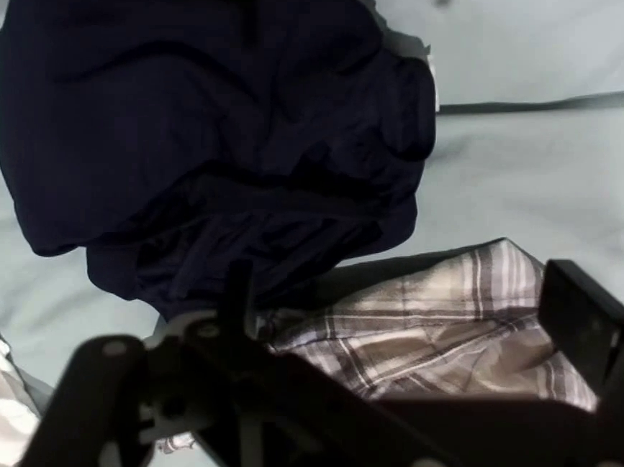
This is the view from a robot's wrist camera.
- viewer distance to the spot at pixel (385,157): 32.3 cm
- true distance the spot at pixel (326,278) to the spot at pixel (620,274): 22.5 cm
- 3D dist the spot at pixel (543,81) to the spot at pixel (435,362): 19.7 cm
